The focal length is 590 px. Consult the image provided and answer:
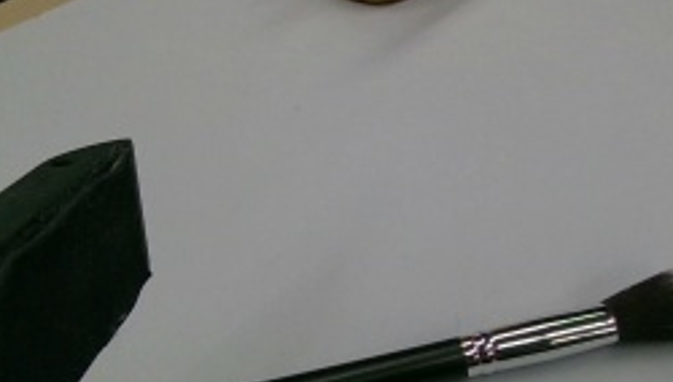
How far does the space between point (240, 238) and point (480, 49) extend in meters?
0.157

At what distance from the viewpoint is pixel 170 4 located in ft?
1.259

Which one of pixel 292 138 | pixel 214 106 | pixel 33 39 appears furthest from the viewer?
pixel 33 39

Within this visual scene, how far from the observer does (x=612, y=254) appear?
19.7 cm

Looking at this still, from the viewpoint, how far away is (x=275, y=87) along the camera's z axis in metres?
0.299

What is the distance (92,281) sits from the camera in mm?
81

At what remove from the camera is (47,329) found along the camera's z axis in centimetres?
7.3

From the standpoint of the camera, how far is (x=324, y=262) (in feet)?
0.709

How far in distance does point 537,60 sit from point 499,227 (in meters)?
0.110

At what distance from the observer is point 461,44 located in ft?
0.987

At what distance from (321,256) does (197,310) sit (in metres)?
0.047

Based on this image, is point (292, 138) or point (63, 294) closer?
point (63, 294)

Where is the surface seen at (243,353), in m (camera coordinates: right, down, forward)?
(-0.030, 0.053, 0.196)

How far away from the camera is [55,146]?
0.958 ft

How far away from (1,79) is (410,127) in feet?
0.799

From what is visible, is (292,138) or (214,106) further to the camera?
(214,106)

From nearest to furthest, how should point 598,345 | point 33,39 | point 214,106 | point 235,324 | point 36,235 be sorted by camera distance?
point 36,235, point 598,345, point 235,324, point 214,106, point 33,39

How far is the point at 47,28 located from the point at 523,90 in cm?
30.3

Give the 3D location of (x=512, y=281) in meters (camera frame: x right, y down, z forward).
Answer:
(0.060, 0.031, 0.197)

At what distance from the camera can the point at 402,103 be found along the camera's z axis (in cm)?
27.4

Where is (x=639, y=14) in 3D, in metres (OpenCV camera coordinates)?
(0.162, -0.094, 0.296)

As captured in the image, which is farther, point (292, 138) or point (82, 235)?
point (292, 138)

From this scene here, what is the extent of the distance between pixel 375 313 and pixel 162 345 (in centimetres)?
7.2
